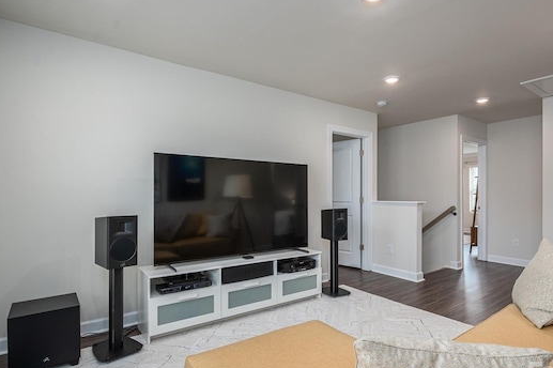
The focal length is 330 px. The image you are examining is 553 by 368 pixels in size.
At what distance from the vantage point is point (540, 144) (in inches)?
197

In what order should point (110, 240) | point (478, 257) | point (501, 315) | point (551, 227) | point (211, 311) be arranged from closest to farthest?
point (501, 315), point (110, 240), point (211, 311), point (551, 227), point (478, 257)

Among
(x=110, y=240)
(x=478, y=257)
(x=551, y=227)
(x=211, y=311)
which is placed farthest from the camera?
(x=478, y=257)

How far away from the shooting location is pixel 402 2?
2184 millimetres

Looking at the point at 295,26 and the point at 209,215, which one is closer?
the point at 295,26

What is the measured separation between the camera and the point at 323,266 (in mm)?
4379

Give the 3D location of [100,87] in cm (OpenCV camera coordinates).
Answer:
(-151, -82, 295)

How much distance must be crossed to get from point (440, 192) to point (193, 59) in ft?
14.0

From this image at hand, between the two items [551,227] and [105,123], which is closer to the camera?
[105,123]

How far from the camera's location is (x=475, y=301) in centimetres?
350

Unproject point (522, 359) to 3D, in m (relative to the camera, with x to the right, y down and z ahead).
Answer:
(0.61, 0.43, 0.75)

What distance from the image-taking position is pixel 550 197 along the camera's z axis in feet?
12.3

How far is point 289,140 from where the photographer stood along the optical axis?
4065 millimetres

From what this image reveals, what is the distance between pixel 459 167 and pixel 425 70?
243cm

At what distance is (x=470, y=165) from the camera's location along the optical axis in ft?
30.2

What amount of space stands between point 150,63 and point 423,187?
15.0 feet

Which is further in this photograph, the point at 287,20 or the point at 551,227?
the point at 551,227

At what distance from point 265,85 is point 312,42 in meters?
1.16

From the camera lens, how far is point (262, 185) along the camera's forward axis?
11.3 ft

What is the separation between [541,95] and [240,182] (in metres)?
3.78

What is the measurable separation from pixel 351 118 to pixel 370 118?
0.43 meters

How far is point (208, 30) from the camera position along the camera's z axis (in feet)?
8.71

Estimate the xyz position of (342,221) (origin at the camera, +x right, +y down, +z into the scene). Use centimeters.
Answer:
(79, 45, 382)
